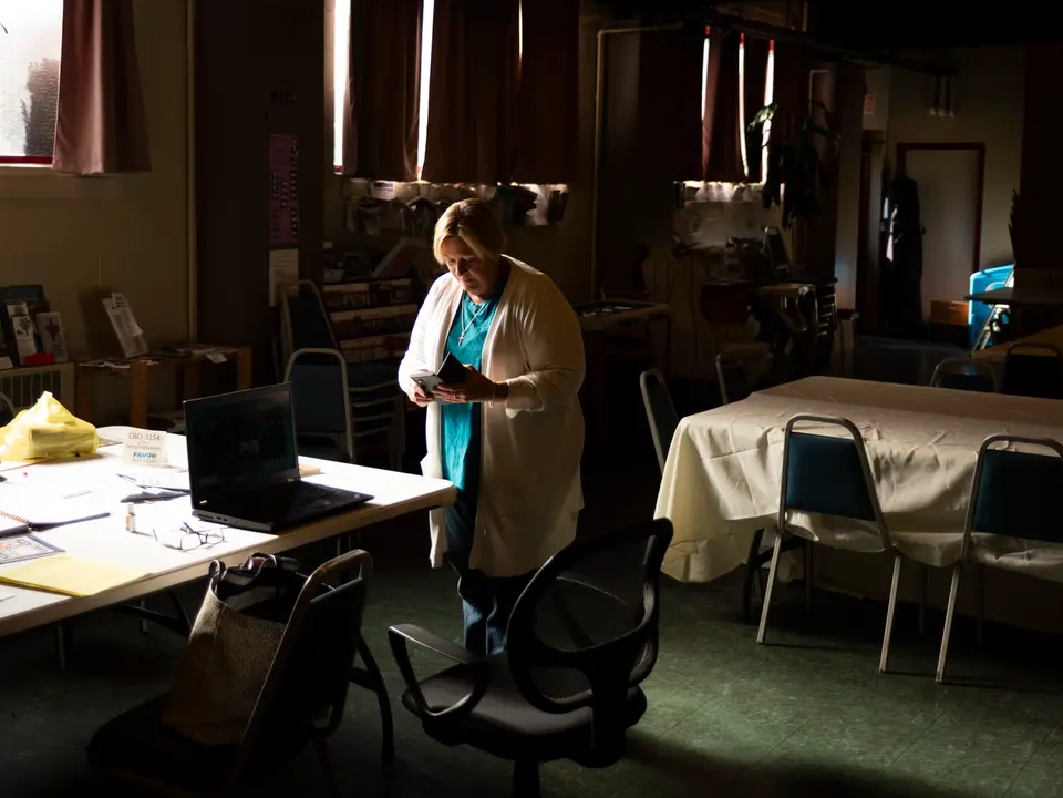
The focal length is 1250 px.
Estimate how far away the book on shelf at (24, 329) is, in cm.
583.6
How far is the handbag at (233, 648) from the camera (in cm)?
251.2
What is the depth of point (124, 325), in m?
6.316
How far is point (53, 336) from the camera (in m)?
5.977
